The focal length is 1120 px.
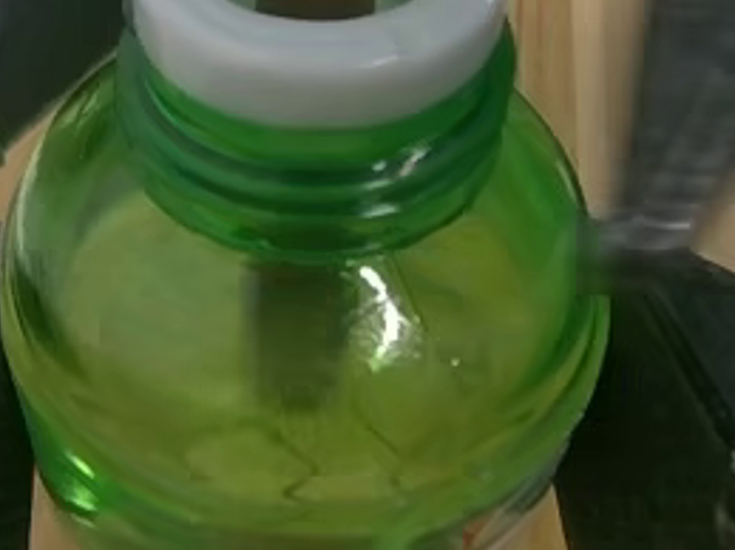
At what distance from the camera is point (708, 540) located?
0.071m

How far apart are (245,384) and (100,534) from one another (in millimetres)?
17

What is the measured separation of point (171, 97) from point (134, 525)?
3.0 cm

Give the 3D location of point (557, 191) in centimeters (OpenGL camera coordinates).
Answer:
(1.2, 0.6, -7.5)

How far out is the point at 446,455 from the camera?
0.236 ft

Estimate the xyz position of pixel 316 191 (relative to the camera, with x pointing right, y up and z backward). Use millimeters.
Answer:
(-3, 5, -61)

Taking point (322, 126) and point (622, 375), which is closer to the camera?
point (322, 126)

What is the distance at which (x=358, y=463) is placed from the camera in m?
0.070

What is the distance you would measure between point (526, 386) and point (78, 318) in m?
0.028

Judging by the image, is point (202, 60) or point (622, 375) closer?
point (202, 60)

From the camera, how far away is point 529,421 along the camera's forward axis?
0.073 metres

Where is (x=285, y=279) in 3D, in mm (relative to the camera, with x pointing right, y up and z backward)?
(-5, 0, -66)

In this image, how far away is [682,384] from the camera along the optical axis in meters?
0.073

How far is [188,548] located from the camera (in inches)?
2.89

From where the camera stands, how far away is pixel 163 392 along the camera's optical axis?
0.068 meters

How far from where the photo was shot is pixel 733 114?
0.071 m

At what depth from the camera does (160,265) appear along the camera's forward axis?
67 millimetres

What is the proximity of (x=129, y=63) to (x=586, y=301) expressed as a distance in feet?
0.109

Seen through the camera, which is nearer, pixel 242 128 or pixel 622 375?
pixel 242 128
